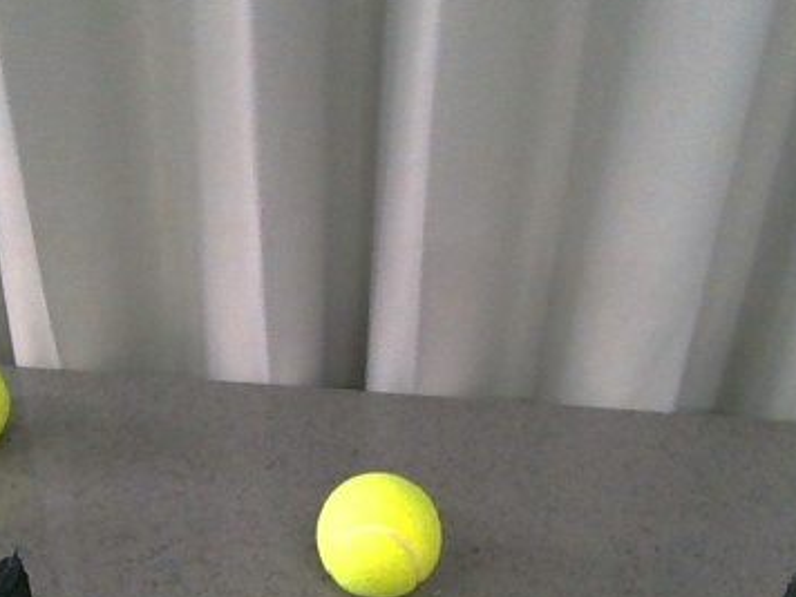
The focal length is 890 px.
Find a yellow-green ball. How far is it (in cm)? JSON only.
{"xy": [376, 528], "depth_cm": 45.3}
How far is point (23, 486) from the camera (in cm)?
56.7
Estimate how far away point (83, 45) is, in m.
0.577
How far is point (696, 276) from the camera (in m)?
0.605
